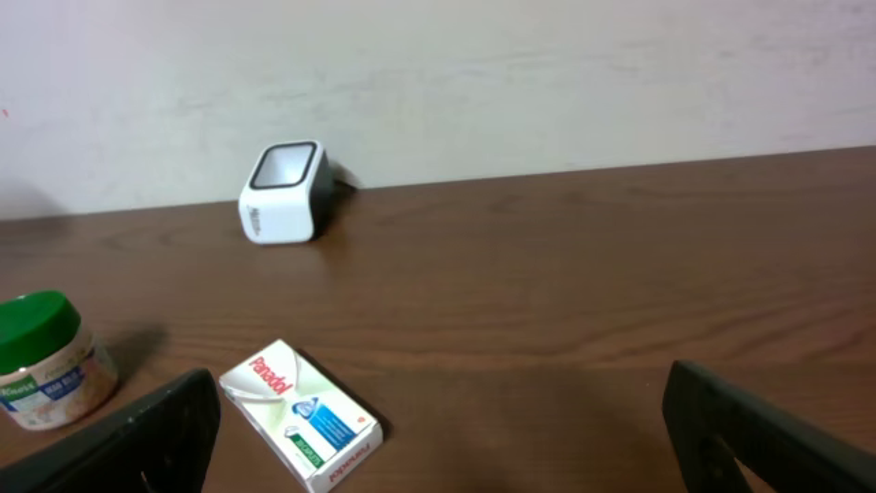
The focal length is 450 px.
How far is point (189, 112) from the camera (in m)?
0.598
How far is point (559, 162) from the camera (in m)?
0.579
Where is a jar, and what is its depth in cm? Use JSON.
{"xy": [59, 375], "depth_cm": 30.5}
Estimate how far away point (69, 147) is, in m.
0.647
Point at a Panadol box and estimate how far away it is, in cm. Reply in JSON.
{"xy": [320, 432], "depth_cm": 26.1}
